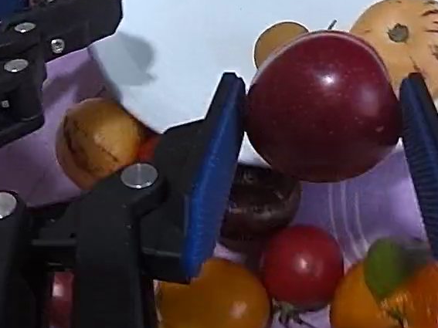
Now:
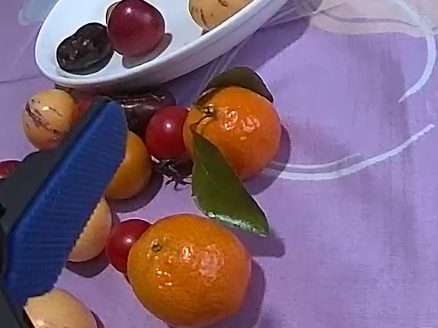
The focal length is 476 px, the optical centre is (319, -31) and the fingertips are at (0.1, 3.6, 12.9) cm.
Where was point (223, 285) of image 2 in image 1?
out of view
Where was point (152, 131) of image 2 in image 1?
[278, 270]
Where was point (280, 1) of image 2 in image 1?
out of view
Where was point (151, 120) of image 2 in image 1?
[274, 242]
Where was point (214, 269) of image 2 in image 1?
out of view
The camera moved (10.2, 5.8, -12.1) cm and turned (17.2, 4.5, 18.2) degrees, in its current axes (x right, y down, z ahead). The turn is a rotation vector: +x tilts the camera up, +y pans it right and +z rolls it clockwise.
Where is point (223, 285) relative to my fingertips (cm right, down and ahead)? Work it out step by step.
In image 1: out of view, so can't triangulate
Estimated depth ≈ 13.8 cm
Right of the camera ≈ -3.4 cm
Down from the camera ≈ 11.2 cm
From the fingertips = (right, down, depth) − fingertips = (-3.4, 11.2, 13.8) − (0.1, 3.6, 12.9) = (-3.5, 7.6, 0.9) cm
If I closed now, would that point be between the fingertips? no
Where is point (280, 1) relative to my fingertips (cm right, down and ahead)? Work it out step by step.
In image 1: out of view, so can't triangulate
Estimated depth ≈ 29.1 cm
Right of the camera = (x − centre x) × depth / focal length = (280 − 319) × 29.1 / 476 = -2.4 cm
Down from the camera = (y − centre y) × depth / focal length = (1 − (-31)) × 29.1 / 476 = 2.0 cm
From the fingertips = (right, down, depth) − fingertips = (-2.4, 2.0, 29.1) − (0.1, 3.6, 12.9) = (-2.5, -1.6, 16.2) cm
If I closed now, would that point be between the fingertips? no
